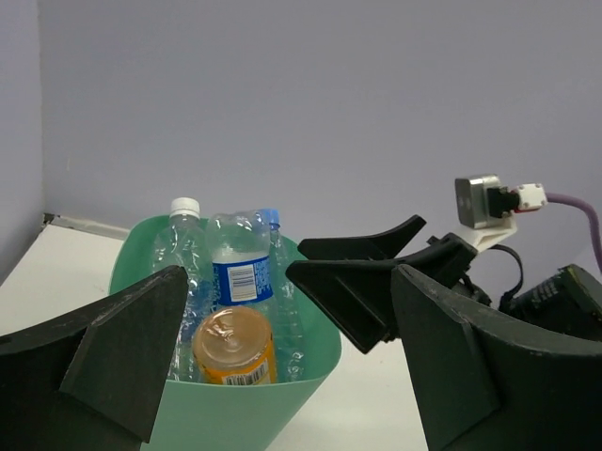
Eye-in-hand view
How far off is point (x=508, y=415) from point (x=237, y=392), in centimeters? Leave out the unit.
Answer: 24.3
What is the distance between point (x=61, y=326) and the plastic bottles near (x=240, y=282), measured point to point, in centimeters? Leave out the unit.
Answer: 29.1
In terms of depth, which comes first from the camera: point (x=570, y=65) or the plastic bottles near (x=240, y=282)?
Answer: plastic bottles near (x=240, y=282)
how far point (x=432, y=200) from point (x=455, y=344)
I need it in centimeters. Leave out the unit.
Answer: 73.0
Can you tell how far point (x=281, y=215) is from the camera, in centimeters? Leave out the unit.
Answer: 75.8
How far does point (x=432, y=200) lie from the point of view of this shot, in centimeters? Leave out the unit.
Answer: 77.2
